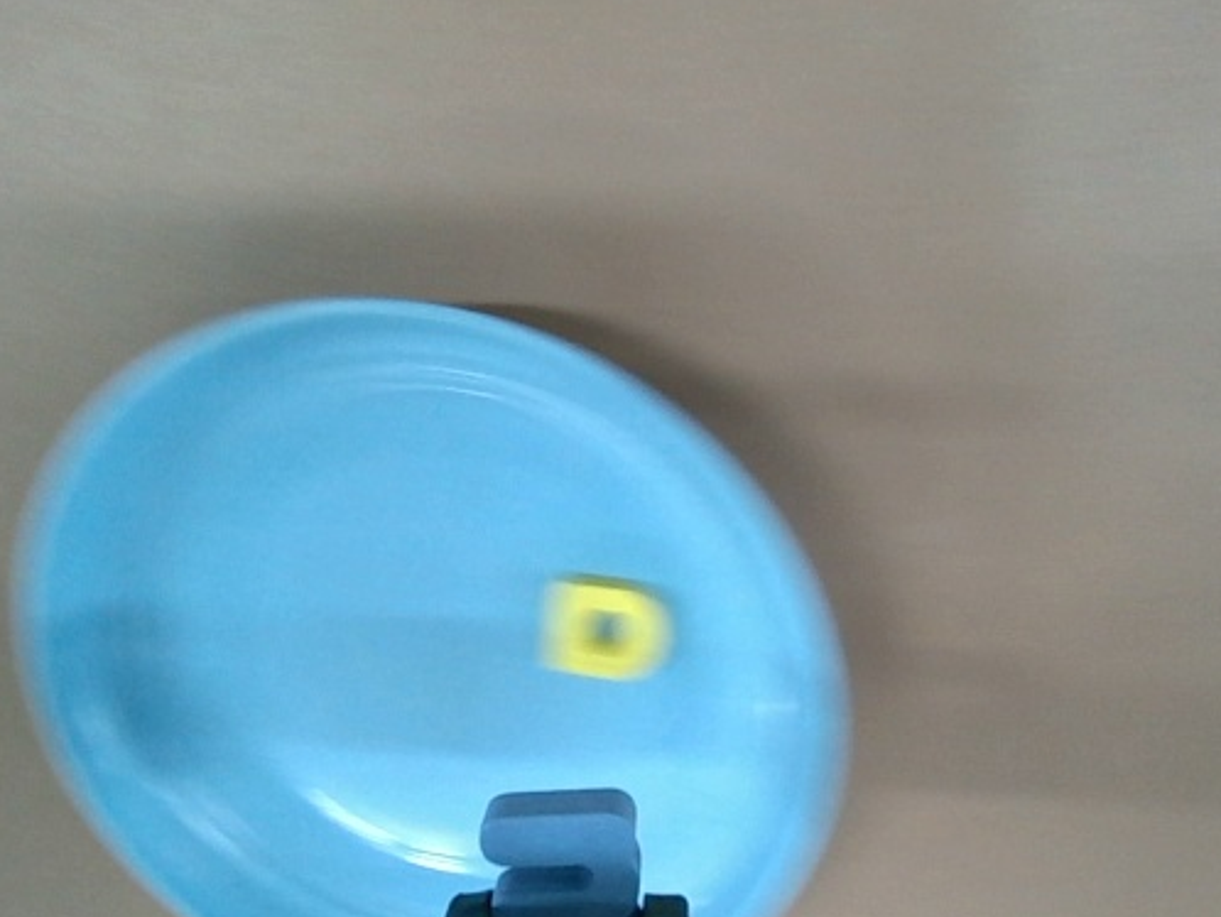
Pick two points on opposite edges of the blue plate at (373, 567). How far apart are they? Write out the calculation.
Actual span ≈ 20.2 cm
Edge pixels: (23, 667), (826, 619)
Span in pixels = √((826 − 23)² + (667 − 619)²) = 804 px
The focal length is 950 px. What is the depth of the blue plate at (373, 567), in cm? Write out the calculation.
Depth = focal length × actual span / span in pixels = 950 × 20.2 / 804 = 23.9 cm
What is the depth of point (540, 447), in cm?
21.8
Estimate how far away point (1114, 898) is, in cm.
25.3
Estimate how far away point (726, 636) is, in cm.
22.6
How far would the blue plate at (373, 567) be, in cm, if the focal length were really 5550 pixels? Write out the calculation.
Depth = focal length × actual span / span in pixels = 5550 × 20.2 / 804 = 139.4 cm
